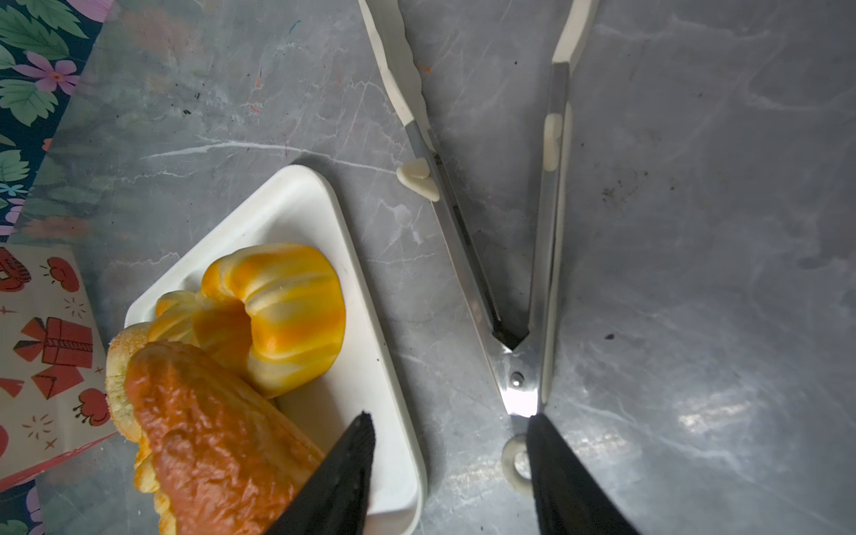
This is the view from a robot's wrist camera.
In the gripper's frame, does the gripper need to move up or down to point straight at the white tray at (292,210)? up
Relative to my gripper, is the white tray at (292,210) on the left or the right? left
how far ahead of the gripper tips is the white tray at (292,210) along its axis about 14.2 cm
